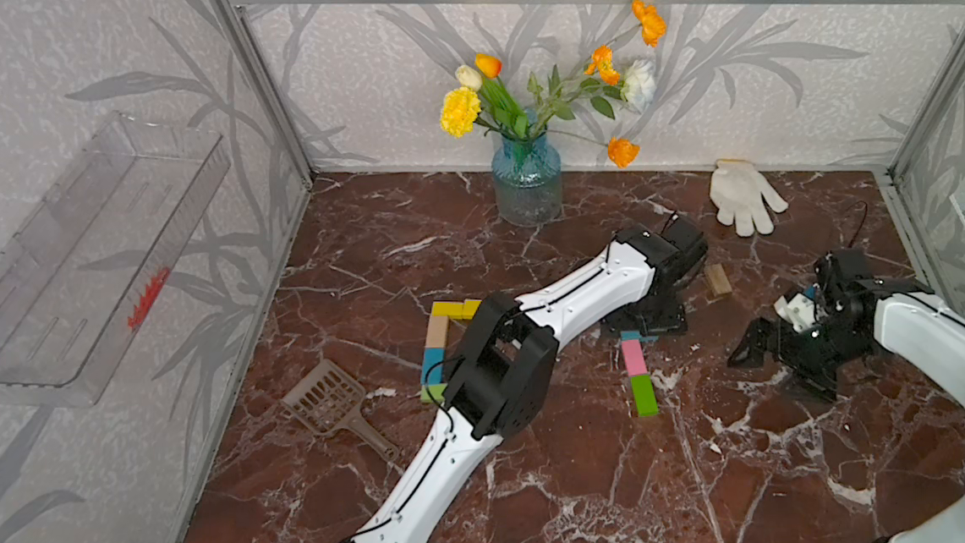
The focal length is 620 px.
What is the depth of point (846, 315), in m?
0.698
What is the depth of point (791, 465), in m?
0.872
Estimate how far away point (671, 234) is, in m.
0.839
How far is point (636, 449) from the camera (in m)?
0.886
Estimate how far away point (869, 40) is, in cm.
106.4
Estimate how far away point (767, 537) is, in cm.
81.3
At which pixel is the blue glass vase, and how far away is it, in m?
(529, 165), 1.108 m
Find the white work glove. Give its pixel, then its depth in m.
(741, 197), 1.186 m
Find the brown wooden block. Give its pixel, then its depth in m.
(719, 284), 1.051 m
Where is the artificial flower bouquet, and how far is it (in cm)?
(486, 99), 101.6 cm
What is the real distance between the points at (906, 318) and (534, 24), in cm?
71.4
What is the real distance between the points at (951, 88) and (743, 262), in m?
0.471
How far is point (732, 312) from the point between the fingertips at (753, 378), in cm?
16.0
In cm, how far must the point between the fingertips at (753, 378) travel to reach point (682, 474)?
16.7
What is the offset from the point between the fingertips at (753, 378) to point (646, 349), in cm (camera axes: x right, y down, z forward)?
-14.1, -2.1, 9.9
